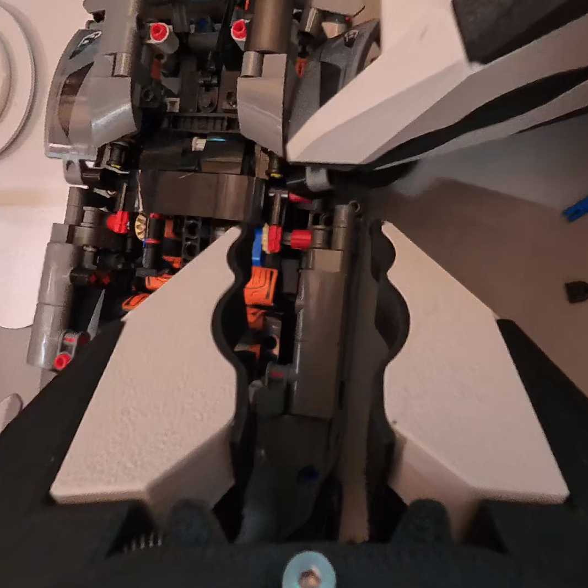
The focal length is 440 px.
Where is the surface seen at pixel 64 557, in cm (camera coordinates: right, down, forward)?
(-2.8, 3.2, 5.8)

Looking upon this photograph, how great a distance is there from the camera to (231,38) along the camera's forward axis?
0.161 meters

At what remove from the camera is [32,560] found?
5.8 centimetres

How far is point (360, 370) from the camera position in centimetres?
19.1

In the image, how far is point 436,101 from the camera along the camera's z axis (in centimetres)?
9.6

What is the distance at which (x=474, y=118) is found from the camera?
0.118 meters

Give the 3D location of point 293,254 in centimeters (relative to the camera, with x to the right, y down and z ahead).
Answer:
(0.1, -1.6, 16.9)

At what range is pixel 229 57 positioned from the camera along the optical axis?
16.4cm

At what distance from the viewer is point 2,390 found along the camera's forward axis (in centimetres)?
24.5

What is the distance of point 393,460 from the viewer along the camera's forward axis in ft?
0.234

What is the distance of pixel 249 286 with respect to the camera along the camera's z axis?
0.161 metres

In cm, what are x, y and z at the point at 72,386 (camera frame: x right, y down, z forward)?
(-3.8, 1.6, 8.1)
